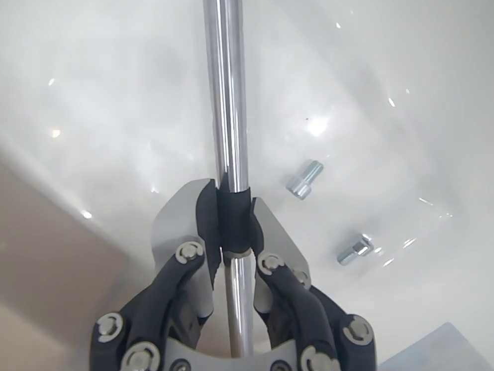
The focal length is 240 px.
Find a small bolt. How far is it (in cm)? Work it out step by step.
Pixel: (299, 184)
Edges: (293, 194), (317, 161)
Span in the image = √((317 - 293)² + (194 - 161)²) = 41 px
Actual span ≈ 2.3 cm
Depth = focal length × actual span / span in the image = 240 × 2.3 / 41 = 13.5 cm
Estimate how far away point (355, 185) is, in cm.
13.9
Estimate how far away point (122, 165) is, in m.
0.138
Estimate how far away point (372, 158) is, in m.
0.132
